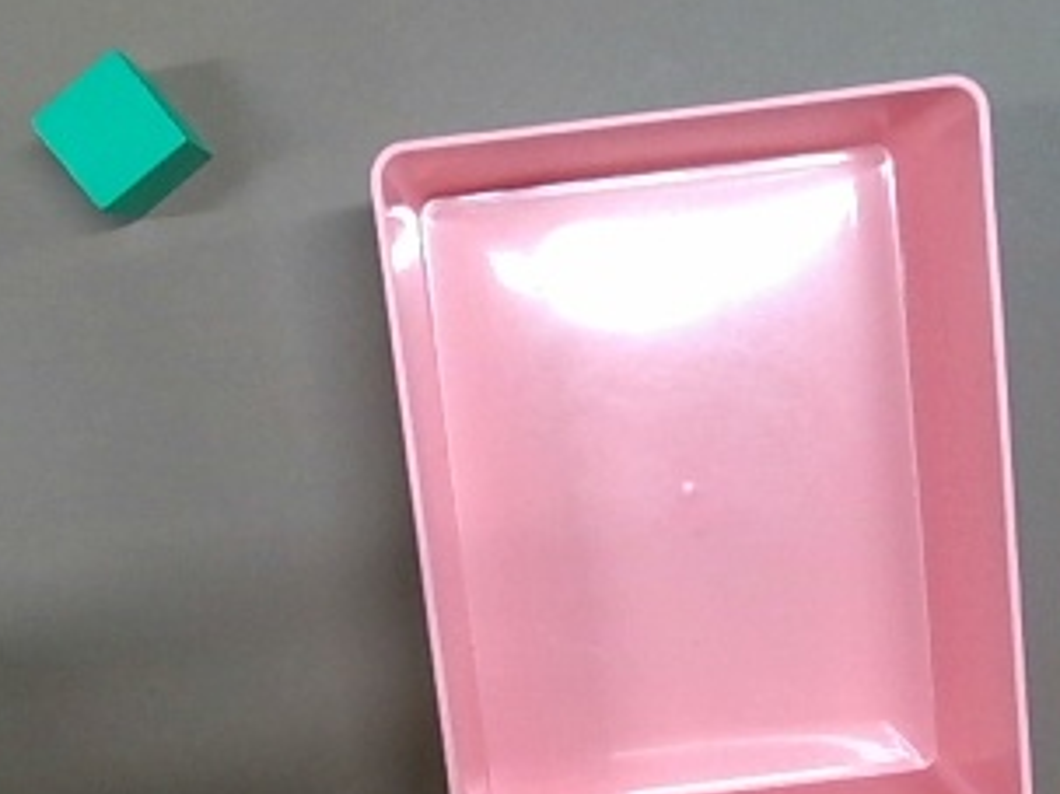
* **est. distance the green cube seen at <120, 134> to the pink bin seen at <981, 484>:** 15 in
